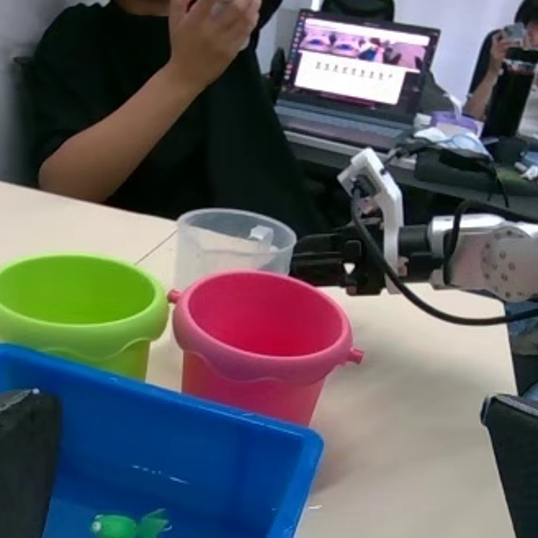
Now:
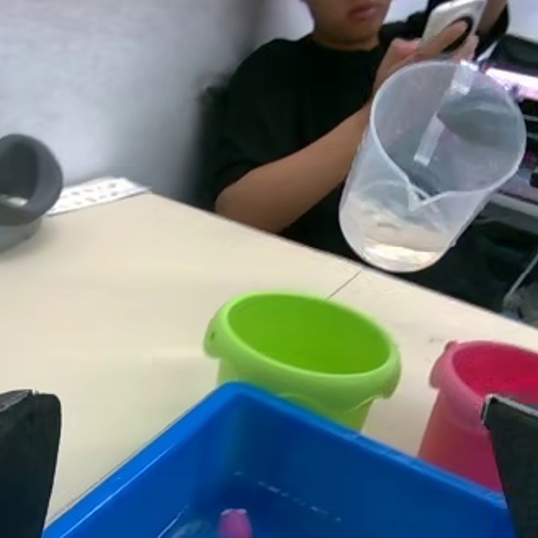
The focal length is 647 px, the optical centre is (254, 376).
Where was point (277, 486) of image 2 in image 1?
hidden
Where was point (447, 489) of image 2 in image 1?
[197, 413]
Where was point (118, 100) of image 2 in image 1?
out of view
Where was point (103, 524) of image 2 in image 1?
out of view
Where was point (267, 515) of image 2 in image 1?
hidden
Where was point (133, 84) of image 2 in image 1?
out of view
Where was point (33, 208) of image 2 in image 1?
out of view
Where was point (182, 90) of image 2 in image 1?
out of view
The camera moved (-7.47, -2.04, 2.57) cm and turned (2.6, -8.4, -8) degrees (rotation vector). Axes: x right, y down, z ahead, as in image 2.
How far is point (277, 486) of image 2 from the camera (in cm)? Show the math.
In image 1: hidden, so can't triangulate
Depth ≈ 34.9 cm
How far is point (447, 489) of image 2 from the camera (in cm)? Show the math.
In image 1: (197, 413)
Lens distortion: small
Without the rotation = (197, 413) rotated by (-2.6, 8.4, 8) degrees = (285, 441)
Parallax in x = 285 − 447 = -162 px
Pixels from centre = 285 − 254 = 31 px
Depth = (focal length × move right − pixels from centre × move ahead) / parallax = (647 × (-7.47) − 31 × 2.57) / (-162) = (-4833.09 − 79.67) / (-162) = -4912.76 / (-162) = 30.3 cm
